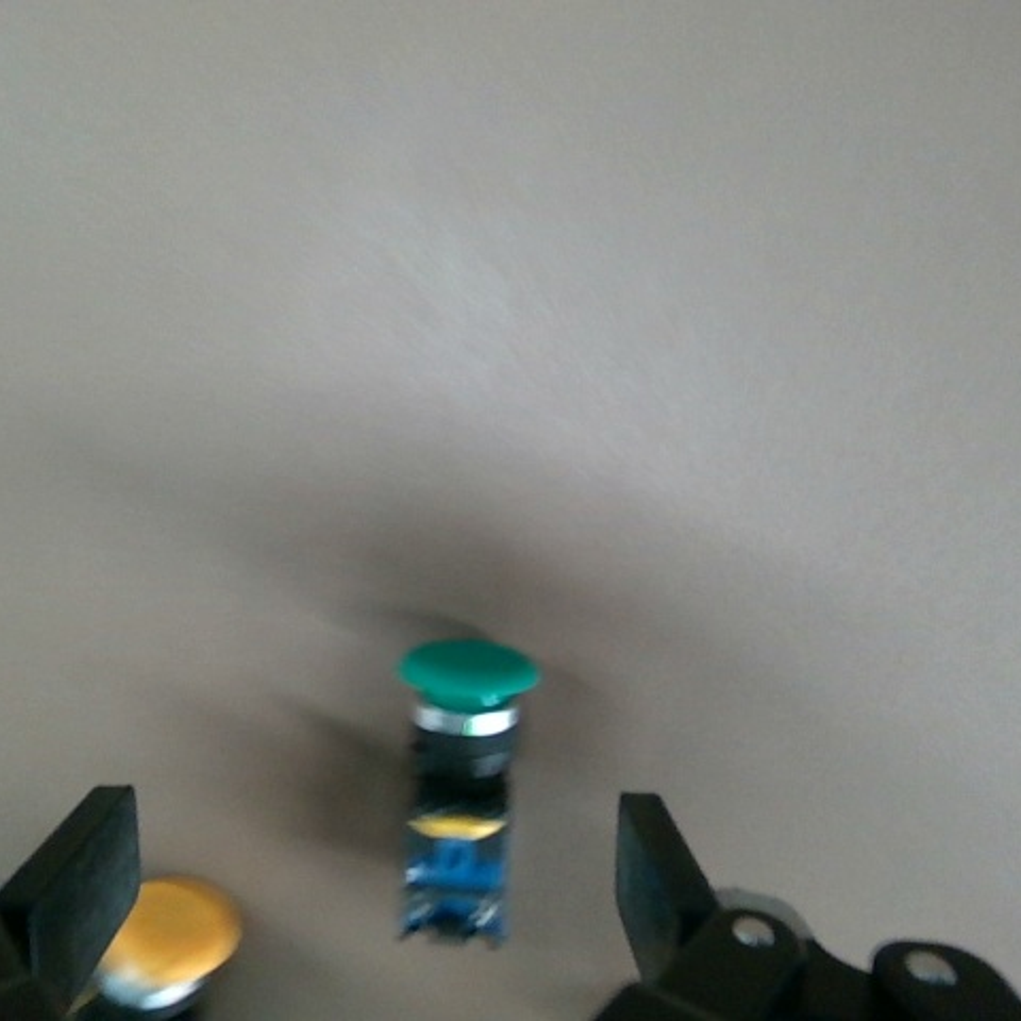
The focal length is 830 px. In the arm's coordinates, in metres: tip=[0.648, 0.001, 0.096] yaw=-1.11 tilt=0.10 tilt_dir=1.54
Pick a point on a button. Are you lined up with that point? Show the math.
Button: pixel (469, 677)
Going straight down, the gripper lands at: (418, 710)
Gap right in the picture ≈ 0.014 m
Gap up in the picture ≈ 0.010 m
Picture right, in the arm's axes = (cos(yaw), sin(yaw)) = (cos(-1.11), sin(-1.11)) = (0.445, -0.896)
Picture up, in the arm's axes = (-sin(yaw), cos(yaw)) = (0.896, 0.445)
Move = gap right × picture right + gap up × picture up = 0.014 × (0.445, -0.896) + 0.010 × (0.896, 0.445) = (0.015, -0.008) m
Target = tip + move = (0.648, 0.001) + (0.015, -0.008) = (0.663, -0.007) m
Length of the move = √(0.015² + (-0.008)²) = 0.017 m
Lined up (within 0.02 m)? 0.017 < 0.02, so yes
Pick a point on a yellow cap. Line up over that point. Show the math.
Yellow cap: pixel (169, 936)
Going straight down, the gripper lands at: (418, 710)
Gap right in the picture ≈ -0.077 m
Gap up in the picture ≈ -0.071 m
Picture right, in the arm's axes = (cos(yaw), sin(yaw)) = (cos(-1.11), sin(-1.11)) = (0.445, -0.896)
Picture up, in the arm's axes = (-sin(yaw), cos(yaw)) = (0.896, 0.445)
Move = gap right × picture right + gap up × picture up = -0.077 × (0.445, -0.896) + (-0.071) × (0.896, 0.445) = (-0.098, 0.037) m
Target = tip + move = (0.648, 0.001) + (-0.098, 0.037) = (0.550, 0.038) m
Length of the move = √((-0.098)² + 0.037²) = 0.105 m
Already lined up (within 0.02 m)? 0.105 ≥ 0.02, so no
